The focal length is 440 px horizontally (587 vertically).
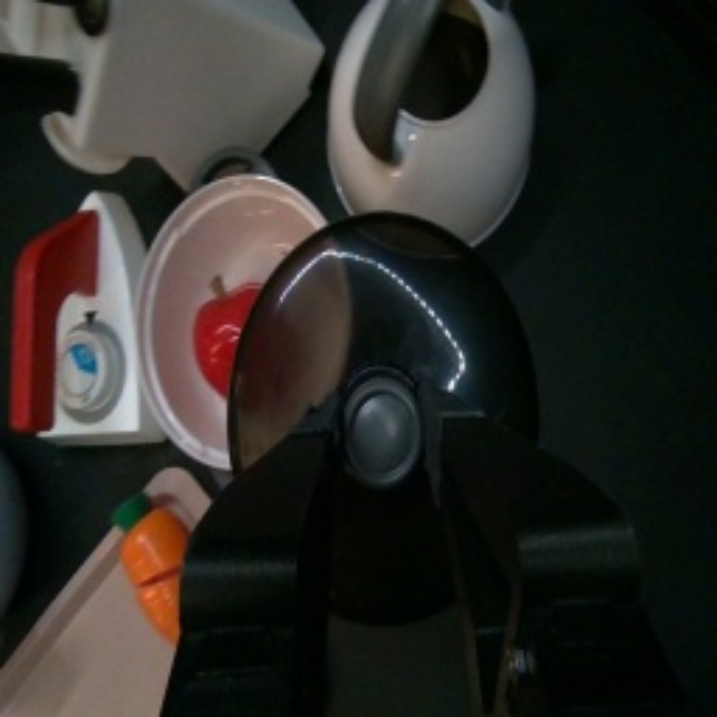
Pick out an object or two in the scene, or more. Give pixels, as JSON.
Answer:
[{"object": "dark-grey pot lid", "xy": [351, 303]}]

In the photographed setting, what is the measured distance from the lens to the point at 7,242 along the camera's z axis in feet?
0.997

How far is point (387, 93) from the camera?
0.584 ft

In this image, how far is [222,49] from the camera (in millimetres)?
215

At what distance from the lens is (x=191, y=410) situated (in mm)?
240

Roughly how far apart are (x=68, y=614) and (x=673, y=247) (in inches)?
15.95

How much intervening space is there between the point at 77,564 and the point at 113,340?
0.376 ft

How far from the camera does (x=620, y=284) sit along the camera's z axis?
0.851ft

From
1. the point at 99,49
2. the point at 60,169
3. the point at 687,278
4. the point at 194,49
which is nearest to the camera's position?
the point at 99,49

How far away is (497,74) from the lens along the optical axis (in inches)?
8.30

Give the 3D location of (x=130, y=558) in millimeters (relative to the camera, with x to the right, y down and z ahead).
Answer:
(-132, 87, 249)

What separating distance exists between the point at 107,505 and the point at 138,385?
71 millimetres

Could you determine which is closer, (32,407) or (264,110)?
(32,407)

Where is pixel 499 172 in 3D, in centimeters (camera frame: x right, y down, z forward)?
(7.3, -7.2, 22.9)

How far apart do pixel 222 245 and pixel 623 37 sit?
0.266 m

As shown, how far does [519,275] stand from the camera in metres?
0.267

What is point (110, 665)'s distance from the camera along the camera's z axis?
270mm

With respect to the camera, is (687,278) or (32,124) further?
(32,124)
